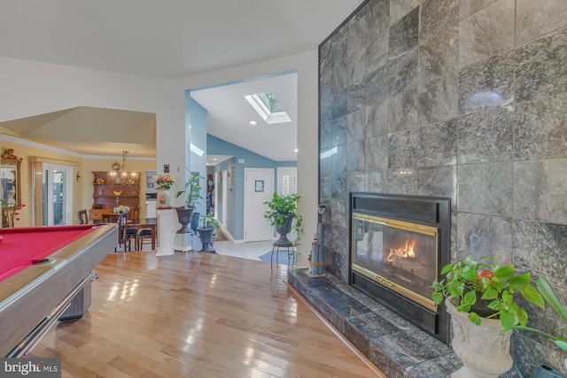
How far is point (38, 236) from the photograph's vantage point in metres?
2.16

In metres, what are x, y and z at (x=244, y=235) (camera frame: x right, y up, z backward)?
(-1.18, -1.41, -7.95)

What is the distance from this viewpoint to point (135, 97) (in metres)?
4.40

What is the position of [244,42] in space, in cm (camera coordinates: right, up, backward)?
(-51, 187, -340)

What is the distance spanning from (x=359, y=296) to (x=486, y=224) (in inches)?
51.6

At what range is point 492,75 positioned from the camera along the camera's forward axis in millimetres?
1425

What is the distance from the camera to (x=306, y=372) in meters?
1.67

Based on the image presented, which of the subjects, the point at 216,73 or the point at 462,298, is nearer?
the point at 462,298

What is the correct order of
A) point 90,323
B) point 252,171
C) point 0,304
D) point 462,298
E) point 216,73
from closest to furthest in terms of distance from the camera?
point 0,304
point 462,298
point 90,323
point 216,73
point 252,171

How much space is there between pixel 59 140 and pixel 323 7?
529cm

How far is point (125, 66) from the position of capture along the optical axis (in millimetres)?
4070

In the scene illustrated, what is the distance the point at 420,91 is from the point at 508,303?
138 cm

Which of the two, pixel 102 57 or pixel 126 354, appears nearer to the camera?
pixel 126 354

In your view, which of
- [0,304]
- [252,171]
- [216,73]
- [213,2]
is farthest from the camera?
[252,171]

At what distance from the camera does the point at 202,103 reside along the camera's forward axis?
569 centimetres

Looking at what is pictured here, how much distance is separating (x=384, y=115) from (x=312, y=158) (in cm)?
133

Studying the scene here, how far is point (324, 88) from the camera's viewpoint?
126 inches

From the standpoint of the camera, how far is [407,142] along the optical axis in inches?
77.5

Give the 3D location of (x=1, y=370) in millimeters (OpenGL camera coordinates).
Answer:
(-1279, -823, -1203)

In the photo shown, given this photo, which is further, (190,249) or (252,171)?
(252,171)

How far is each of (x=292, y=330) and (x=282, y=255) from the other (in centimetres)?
455

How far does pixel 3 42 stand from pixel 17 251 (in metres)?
3.37

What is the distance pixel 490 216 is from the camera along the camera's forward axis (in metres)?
1.44
